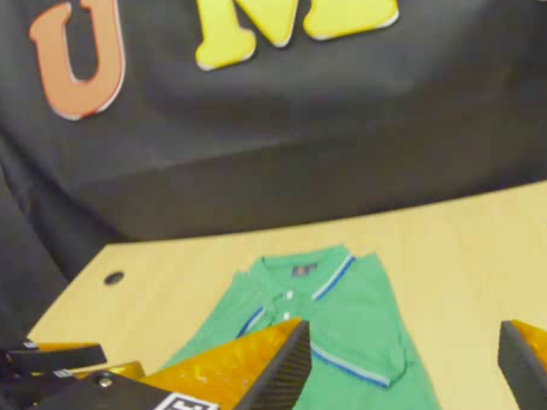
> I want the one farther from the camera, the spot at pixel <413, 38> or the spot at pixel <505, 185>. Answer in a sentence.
It would be the spot at pixel <505, 185>.
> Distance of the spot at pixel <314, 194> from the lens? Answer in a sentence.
I'd say 69 cm.
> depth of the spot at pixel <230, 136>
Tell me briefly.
About 67 cm from the camera.
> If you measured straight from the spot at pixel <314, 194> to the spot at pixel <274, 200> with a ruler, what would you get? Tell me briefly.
About 8 cm apart.
